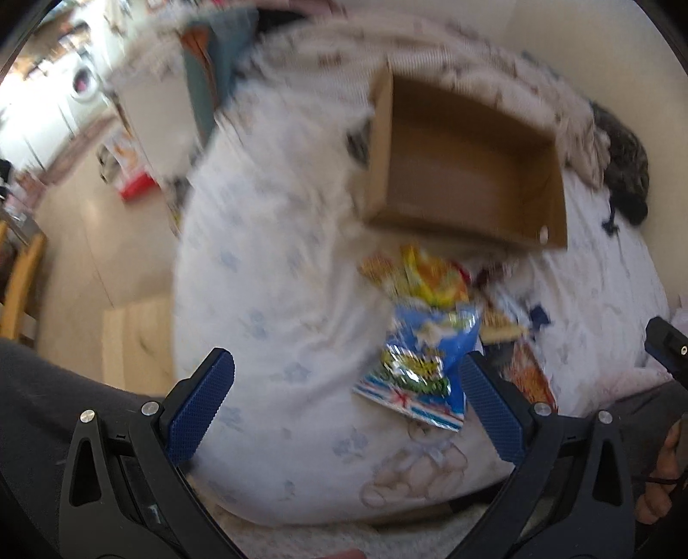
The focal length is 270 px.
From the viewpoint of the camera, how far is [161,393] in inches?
17.72

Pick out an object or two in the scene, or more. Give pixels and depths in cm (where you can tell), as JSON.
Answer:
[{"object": "floor", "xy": [86, 222]}, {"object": "blue bag", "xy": [425, 366], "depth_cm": 20.2}, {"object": "yellow bag", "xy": [425, 280], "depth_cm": 24.5}]

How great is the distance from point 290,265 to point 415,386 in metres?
0.179

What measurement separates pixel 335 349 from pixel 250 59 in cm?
73.8

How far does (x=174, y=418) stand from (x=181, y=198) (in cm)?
83.5

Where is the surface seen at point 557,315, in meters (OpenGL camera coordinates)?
(0.322, -0.060, -0.304)

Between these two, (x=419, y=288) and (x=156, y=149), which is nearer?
(x=419, y=288)

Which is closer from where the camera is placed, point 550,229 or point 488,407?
point 488,407

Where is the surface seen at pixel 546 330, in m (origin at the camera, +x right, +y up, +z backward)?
(0.283, -0.078, -0.290)

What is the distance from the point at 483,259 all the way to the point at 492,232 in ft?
0.266

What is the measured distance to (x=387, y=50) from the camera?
0.493 meters

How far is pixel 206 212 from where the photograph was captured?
31.5cm

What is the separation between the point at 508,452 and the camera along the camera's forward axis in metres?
0.058

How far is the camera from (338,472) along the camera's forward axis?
194 mm

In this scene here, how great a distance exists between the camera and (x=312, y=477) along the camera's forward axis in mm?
189

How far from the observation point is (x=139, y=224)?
806mm

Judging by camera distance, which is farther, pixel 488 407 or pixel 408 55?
pixel 408 55

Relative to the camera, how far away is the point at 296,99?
46.5 cm
